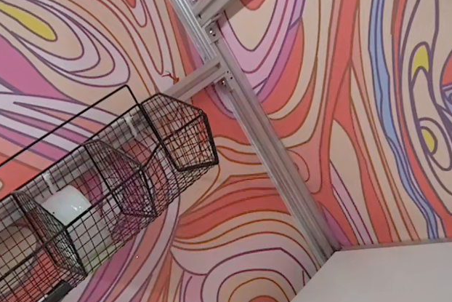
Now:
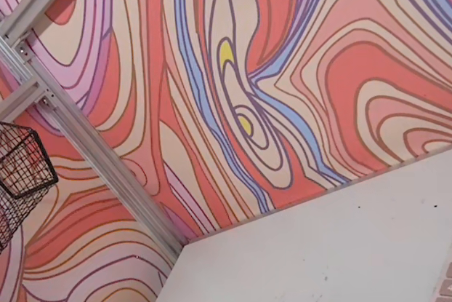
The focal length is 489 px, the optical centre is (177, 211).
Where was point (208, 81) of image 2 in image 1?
[394, 86]
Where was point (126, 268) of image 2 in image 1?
[271, 259]
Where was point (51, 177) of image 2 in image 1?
[213, 157]
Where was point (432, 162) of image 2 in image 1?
out of view
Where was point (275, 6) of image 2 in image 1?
out of view
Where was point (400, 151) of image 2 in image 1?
out of view
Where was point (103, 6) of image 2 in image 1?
out of view
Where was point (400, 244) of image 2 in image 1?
out of view
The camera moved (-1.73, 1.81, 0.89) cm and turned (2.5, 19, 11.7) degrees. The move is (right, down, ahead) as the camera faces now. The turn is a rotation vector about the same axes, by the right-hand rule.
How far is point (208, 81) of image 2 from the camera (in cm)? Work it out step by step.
In image 1: (394, 86)
Lens distortion: small, but non-square pixels can throw off triangulation
Estimated depth ≈ 72.5 cm
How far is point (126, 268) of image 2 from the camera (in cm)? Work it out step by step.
In image 1: (271, 259)
Lens distortion: small
With the camera's turn undone = (271, 259) rotated by (-2.5, -19, -11.7) degrees = (118, 277)
Disparity in y = 277 - 268 = 9 px, too small to triangulate
Estimated depth ≈ 87.2 cm
